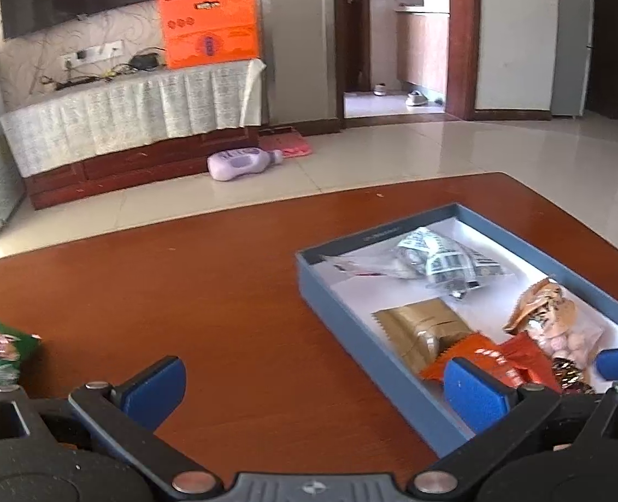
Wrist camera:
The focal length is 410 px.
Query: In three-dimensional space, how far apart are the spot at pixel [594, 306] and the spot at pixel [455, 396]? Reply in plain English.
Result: That's roughly 21.1 cm.
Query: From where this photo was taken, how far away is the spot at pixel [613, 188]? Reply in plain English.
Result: Its depth is about 171.1 cm.
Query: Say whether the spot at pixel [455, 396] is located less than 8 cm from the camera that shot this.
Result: no
